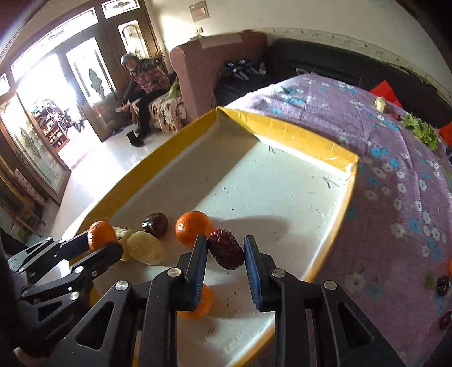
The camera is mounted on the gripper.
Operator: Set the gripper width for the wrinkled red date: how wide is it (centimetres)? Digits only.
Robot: 2.0
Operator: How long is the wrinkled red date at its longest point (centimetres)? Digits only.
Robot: 3.2
